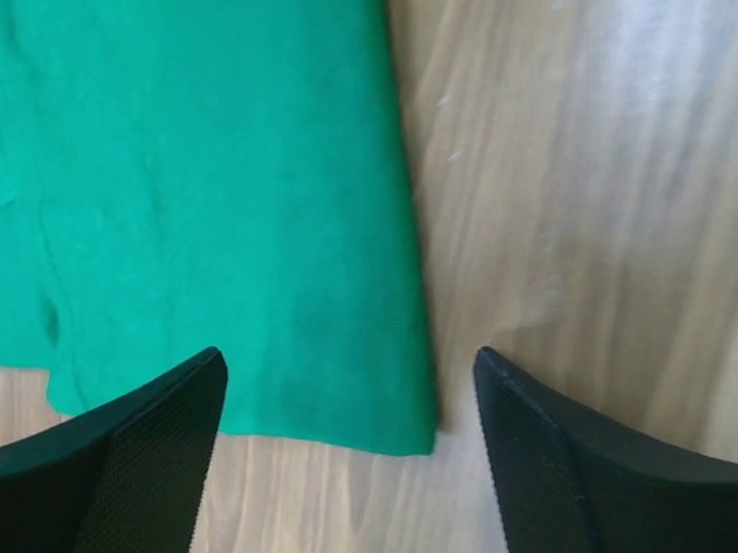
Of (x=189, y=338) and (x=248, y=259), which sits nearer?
(x=248, y=259)

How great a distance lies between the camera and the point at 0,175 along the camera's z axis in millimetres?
288

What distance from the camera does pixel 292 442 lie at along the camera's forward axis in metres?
0.202

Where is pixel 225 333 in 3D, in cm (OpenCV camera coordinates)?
(-5.3, 2.1, 19.7)

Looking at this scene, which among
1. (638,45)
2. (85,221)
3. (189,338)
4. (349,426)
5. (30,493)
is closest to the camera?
(30,493)

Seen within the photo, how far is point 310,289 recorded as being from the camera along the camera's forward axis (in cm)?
17.4

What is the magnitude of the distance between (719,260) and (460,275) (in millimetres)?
64

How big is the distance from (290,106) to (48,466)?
0.426ft

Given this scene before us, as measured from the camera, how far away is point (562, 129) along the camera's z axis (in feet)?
0.451

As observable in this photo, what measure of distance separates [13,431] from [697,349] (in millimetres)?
391

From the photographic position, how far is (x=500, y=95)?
14.6 centimetres

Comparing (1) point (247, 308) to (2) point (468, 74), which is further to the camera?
(1) point (247, 308)

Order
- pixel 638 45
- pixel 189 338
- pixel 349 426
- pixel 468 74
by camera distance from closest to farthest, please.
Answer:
1. pixel 638 45
2. pixel 468 74
3. pixel 349 426
4. pixel 189 338

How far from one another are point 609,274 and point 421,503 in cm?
9.4

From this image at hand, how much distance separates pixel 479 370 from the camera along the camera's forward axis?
14.8 centimetres

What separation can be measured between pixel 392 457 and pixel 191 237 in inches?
4.15

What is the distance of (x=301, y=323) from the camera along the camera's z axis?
0.178 meters

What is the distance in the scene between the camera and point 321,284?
0.172 meters

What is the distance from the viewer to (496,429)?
0.418ft

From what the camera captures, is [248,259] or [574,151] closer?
[574,151]

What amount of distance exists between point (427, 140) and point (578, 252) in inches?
2.14

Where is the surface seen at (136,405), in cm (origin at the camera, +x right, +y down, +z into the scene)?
(-4.4, 2.4, 10.0)

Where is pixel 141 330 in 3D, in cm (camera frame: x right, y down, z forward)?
(-9.7, 2.3, 22.7)
